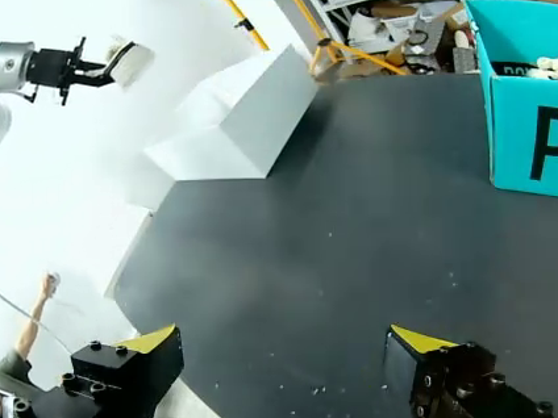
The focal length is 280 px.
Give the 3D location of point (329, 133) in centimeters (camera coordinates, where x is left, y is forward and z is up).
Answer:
(-9.4, 50.6, 14.3)

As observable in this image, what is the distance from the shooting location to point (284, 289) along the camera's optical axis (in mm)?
356

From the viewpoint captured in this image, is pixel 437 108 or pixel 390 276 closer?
pixel 390 276

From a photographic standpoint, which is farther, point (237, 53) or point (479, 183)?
point (237, 53)

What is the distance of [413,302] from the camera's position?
25.4cm

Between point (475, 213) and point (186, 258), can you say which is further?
point (186, 258)

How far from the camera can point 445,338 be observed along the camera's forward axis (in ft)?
0.698

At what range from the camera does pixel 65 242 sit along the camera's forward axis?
1.183 meters

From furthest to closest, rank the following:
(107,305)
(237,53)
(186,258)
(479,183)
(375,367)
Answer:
(237,53) > (107,305) > (186,258) > (479,183) > (375,367)

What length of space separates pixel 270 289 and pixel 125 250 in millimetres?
1004

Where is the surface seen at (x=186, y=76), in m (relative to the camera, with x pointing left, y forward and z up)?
(0.601, 1.603, 0.871)

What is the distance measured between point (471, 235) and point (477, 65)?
1.593 metres

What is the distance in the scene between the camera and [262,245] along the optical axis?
42.9 centimetres

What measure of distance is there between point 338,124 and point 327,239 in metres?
0.254

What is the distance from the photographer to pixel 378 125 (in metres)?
0.447

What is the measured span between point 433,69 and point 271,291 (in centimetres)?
167.9

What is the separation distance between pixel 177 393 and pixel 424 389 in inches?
62.69

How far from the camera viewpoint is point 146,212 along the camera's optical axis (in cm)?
119.0

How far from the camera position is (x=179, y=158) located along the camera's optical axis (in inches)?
24.55

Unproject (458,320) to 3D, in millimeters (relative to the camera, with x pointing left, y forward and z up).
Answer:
(-177, 216, -105)

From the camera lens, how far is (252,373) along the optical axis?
0.994ft

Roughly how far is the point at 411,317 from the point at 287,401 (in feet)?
0.545

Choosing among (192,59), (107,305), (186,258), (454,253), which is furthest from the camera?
(192,59)
